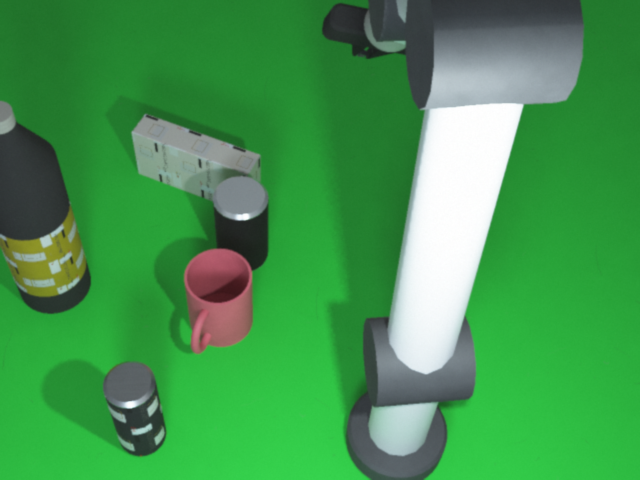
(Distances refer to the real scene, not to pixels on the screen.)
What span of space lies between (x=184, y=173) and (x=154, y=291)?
0.550ft

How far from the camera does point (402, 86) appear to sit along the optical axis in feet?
4.55

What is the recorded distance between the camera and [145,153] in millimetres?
1221

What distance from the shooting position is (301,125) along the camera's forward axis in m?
1.33

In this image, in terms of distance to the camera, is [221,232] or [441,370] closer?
[441,370]

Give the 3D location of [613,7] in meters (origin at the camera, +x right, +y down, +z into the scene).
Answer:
(0.483, -0.383, 1.516)

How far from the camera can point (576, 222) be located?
125.2cm

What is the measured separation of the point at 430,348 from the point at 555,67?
328 millimetres

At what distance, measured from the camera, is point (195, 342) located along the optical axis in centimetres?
104.4

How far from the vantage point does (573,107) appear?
4.523ft

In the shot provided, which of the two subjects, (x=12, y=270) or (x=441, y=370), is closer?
(x=441, y=370)

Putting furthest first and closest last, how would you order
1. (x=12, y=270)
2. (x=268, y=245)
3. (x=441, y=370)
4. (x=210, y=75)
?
(x=210, y=75) > (x=268, y=245) > (x=12, y=270) > (x=441, y=370)

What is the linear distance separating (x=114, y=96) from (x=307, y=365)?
520 mm

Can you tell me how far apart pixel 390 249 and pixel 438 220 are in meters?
0.52

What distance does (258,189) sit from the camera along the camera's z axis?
3.621 ft

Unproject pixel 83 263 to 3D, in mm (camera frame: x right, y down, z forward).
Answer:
(-286, 28, 1113)

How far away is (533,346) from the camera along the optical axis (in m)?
1.14
